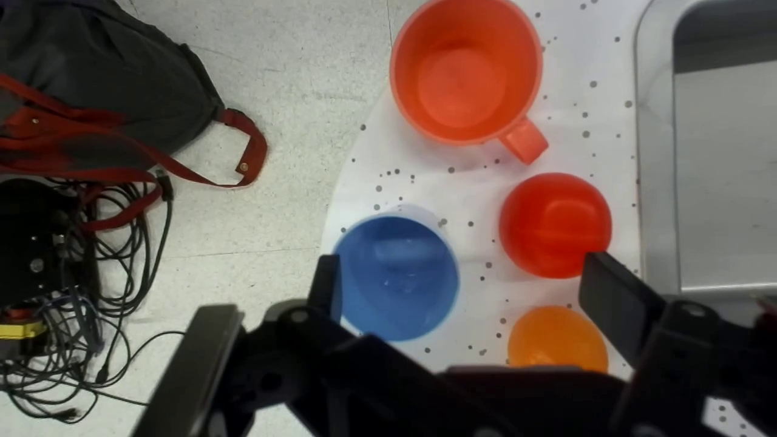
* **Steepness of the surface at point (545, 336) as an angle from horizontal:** 46°
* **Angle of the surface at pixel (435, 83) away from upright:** 81°
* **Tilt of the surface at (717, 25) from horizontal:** 80°
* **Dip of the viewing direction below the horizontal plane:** 78°
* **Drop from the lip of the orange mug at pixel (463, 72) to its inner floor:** 0.038 metres
